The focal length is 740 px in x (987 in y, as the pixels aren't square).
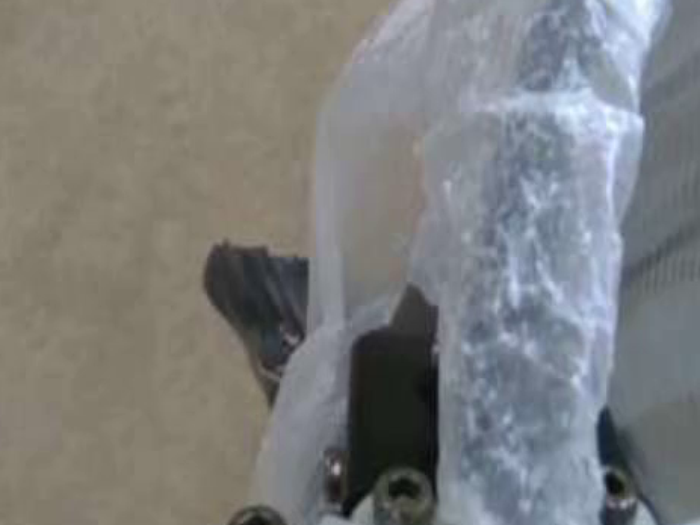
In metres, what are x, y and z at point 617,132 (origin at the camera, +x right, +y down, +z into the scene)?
(0.034, -0.012, 0.094)

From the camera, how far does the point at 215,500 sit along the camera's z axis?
46.6cm

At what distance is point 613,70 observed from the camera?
94 mm

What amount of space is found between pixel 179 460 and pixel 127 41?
27.1 cm

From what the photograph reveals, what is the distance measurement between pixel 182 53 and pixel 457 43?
1.752 ft

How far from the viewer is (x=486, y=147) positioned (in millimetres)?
93

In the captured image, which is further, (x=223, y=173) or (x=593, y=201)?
(x=223, y=173)

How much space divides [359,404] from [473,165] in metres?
0.03

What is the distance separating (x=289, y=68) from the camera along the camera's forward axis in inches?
24.69

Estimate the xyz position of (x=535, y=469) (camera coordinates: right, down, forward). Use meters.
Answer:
(0.023, 0.019, 0.088)

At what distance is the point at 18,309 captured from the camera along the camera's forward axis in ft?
1.61

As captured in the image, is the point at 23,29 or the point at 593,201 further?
the point at 23,29

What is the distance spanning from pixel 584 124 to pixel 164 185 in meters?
0.49

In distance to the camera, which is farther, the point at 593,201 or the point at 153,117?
the point at 153,117

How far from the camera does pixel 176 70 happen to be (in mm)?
602

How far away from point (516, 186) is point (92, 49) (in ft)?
1.84

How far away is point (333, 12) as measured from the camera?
2.179 ft

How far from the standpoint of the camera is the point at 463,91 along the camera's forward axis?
10.3cm

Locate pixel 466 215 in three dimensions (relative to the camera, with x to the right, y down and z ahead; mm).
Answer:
(15, -4, 94)

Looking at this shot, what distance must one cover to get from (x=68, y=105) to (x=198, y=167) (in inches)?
4.00

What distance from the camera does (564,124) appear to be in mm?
91
